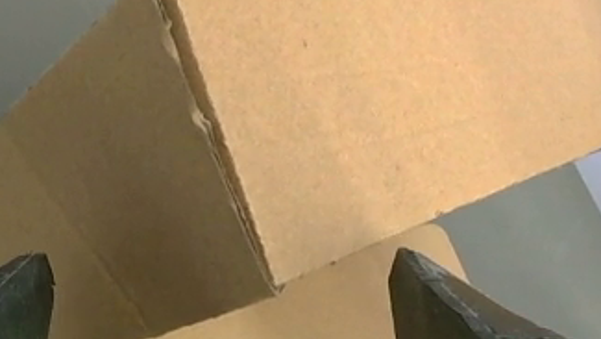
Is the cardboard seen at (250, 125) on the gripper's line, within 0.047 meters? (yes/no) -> yes
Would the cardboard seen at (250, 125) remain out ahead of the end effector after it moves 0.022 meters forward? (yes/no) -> no
